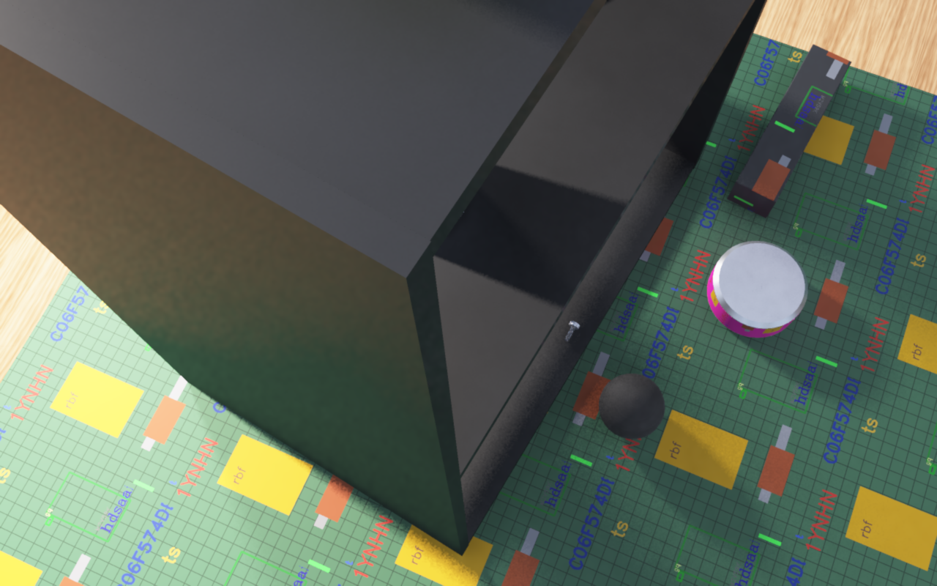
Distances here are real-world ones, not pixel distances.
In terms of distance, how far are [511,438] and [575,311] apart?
0.433ft

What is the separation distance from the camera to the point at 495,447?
85.9cm

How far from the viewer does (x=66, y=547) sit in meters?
0.845

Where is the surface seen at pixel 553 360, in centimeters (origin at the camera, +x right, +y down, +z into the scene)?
(7.6, 6.0, 88.6)

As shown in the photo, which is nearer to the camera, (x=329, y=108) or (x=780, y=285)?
(x=329, y=108)

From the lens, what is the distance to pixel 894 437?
86.8cm

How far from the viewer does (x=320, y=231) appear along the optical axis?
0.239 meters

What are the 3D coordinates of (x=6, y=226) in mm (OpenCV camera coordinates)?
(-810, -116, 1723)

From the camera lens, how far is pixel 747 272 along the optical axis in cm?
88.8

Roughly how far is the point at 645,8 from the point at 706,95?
23.4 cm

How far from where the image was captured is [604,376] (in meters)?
0.891

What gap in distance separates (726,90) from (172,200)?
631mm

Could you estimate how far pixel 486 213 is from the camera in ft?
1.932

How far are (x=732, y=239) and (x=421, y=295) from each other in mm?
734

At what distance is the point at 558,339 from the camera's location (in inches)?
35.15

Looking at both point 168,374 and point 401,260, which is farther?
point 168,374

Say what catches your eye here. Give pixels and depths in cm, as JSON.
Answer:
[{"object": "can", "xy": [757, 289], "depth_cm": 88.2}, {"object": "box", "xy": [789, 131], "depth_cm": 93.6}]

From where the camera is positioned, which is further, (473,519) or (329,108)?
(473,519)
